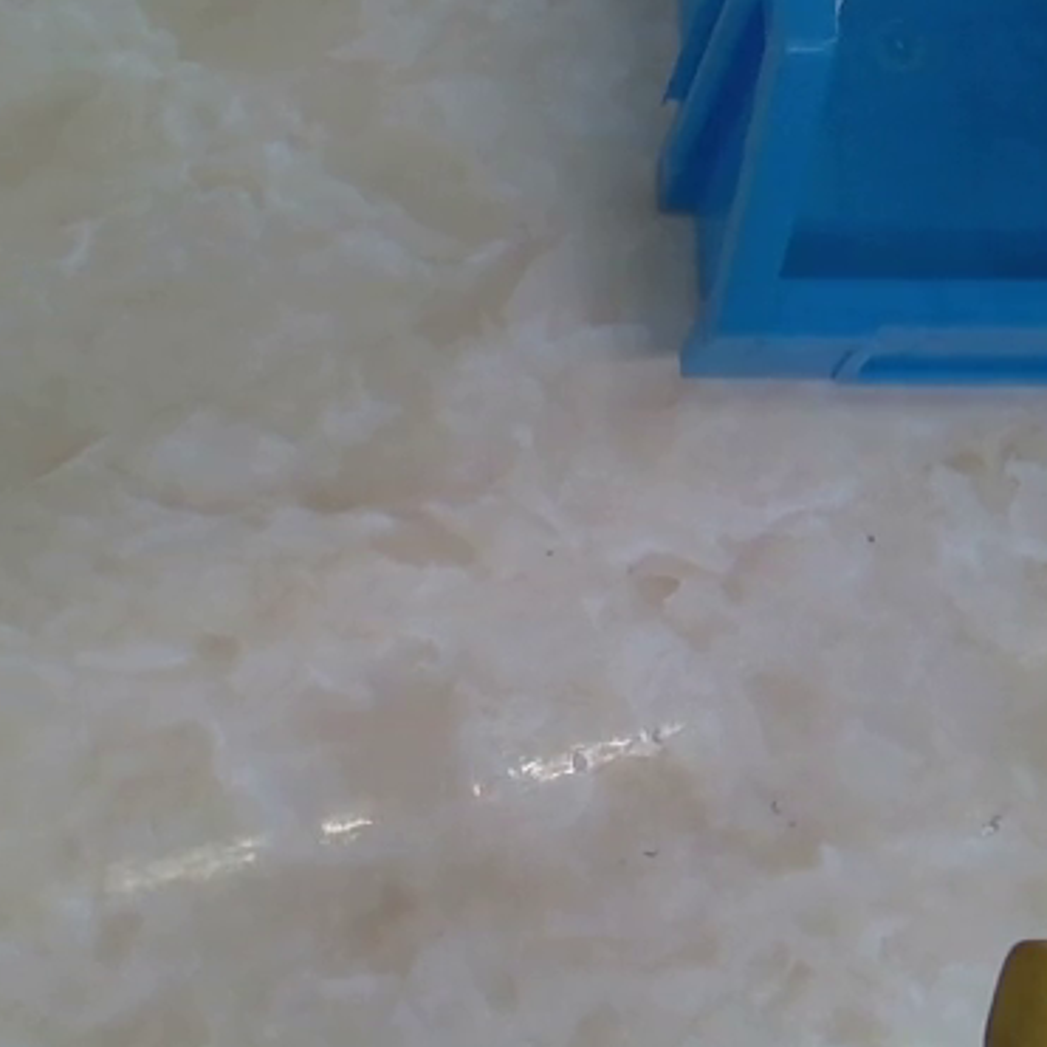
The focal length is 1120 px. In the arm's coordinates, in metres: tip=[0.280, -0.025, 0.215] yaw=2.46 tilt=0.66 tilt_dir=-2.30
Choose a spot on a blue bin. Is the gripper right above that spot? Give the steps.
Blue bin: pixel (994, 139)
Where the gripper would land: (411, 870)
Offset right in the picture: about 0.171 m
Offset up in the picture: about 0.213 m
Picture right, in the arm's axes = (cos(yaw), sin(yaw)) = (cos(2.46), sin(2.46)) = (-0.777, 0.630)
Picture up, in the arm's axes = (-sin(yaw), cos(yaw)) = (-0.630, -0.777)
Move = offset right * picture right + offset up * picture up = 0.171 * (-0.777, 0.630) + 0.213 * (-0.630, -0.777) = (-0.267, -0.058) m
New position = tip + move = (0.280, -0.025) + (-0.267, -0.058) = (0.013, -0.083) m
Distance to move = sqrt((-0.267)^2 + (-0.058)^2) = 0.273 m
Lined up (within 0.02 m)? 0.273 >= 0.02, so no
